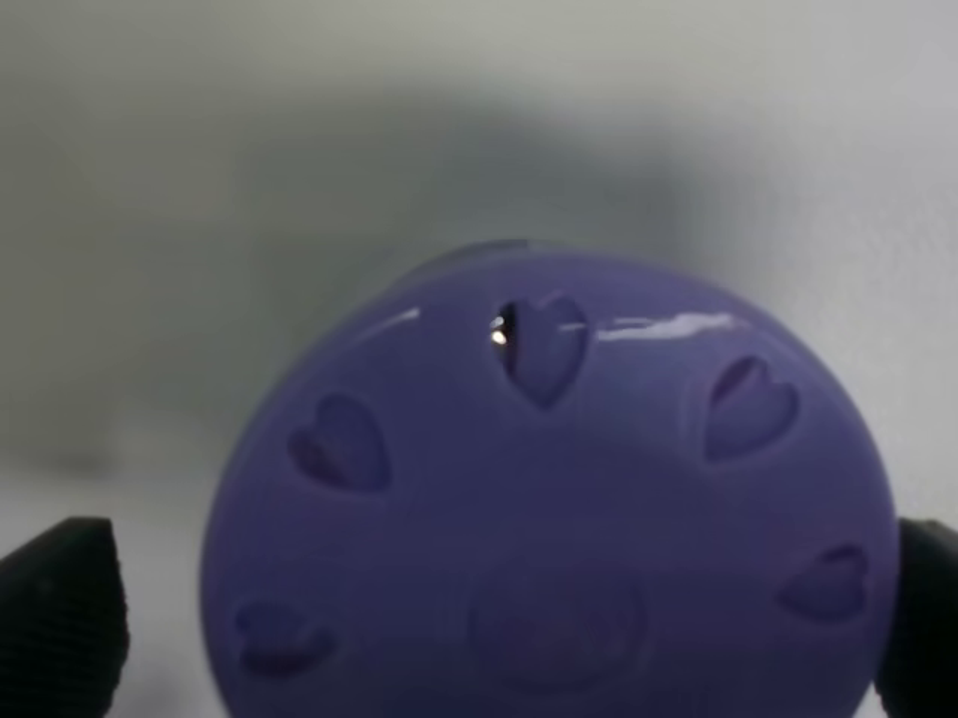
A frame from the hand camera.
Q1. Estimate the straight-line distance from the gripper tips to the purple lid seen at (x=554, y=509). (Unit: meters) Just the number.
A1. 0.034

